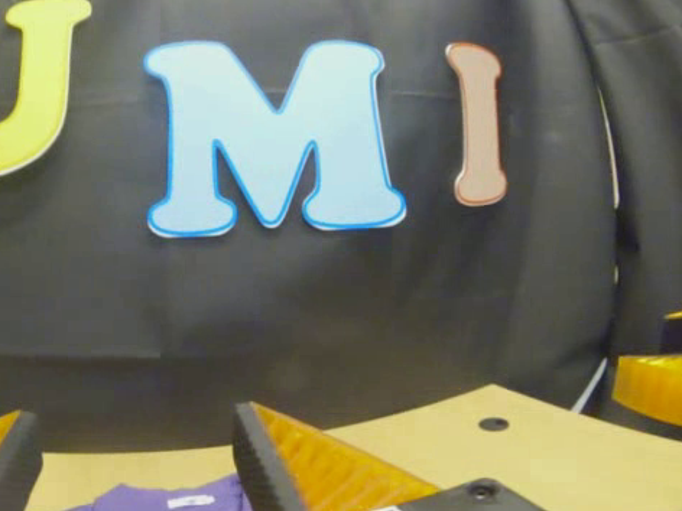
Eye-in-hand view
camera range gap the point at [448, 15] over the point at [249, 364] (metres): 0.114
distant one of the point at [201, 32], the point at [32, 300]: point at [201, 32]
depth at the point at [123, 140] (metres): 0.583
depth of the point at [240, 130] (metres): 0.638
line length the point at [32, 300] to the point at [135, 324] (metres): 0.152
the point at [135, 324] depth (metres): 0.586
distance from the point at [123, 140] to the point at [249, 364] (metres): 0.418
